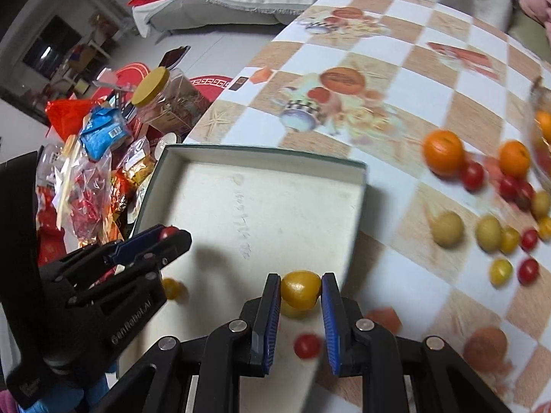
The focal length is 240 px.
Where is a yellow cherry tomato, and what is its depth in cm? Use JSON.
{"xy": [300, 288], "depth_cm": 11.4}
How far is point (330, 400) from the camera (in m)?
0.156
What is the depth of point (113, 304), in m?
0.085
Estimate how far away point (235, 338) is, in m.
0.068
